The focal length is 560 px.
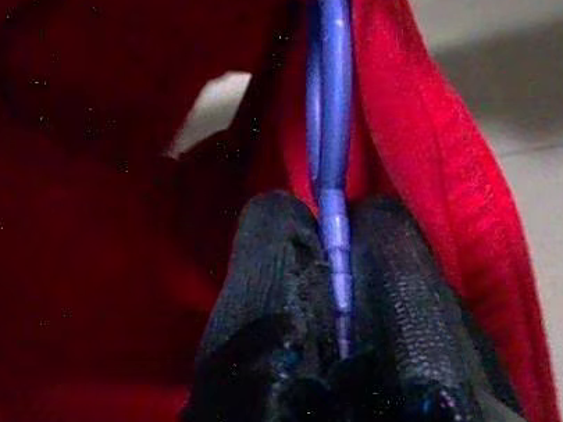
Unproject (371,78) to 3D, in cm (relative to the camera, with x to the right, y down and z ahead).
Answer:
(1.5, -2.3, 9.6)

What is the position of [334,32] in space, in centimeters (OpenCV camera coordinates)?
(0.8, -2.8, 8.6)

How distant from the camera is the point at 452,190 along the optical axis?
0.340ft

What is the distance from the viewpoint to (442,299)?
6.9cm

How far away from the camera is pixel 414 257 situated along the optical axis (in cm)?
7.4

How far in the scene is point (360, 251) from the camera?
0.259 feet

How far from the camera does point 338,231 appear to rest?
0.081m

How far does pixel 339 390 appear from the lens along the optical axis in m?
0.065

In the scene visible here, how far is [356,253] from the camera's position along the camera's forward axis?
0.079m

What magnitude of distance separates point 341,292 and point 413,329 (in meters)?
0.013

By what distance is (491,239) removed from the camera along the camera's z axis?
96mm

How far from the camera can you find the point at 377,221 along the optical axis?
8.2 cm

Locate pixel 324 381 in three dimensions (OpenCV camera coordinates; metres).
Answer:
(0.004, 0.018, 0.063)
